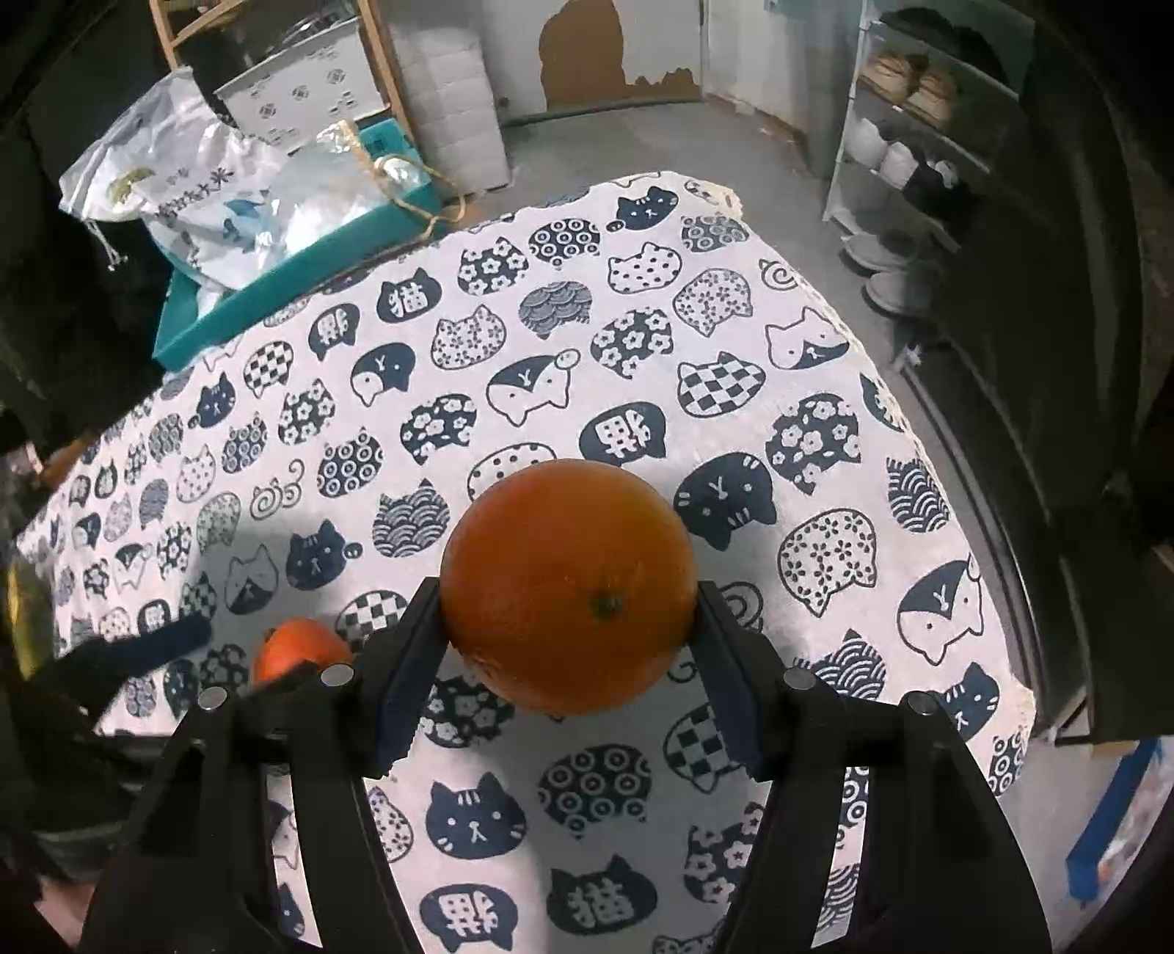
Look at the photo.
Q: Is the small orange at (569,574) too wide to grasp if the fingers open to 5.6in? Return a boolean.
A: false
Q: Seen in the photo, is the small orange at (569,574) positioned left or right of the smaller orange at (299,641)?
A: right
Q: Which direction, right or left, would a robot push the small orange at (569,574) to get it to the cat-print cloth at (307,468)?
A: left
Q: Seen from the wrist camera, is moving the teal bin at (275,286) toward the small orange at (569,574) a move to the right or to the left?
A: right
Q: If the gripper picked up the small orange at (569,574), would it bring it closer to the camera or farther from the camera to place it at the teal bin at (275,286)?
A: farther
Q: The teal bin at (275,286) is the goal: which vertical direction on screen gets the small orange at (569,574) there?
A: up
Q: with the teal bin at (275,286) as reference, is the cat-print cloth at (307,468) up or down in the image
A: down
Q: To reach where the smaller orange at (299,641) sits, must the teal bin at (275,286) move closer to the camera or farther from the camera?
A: closer
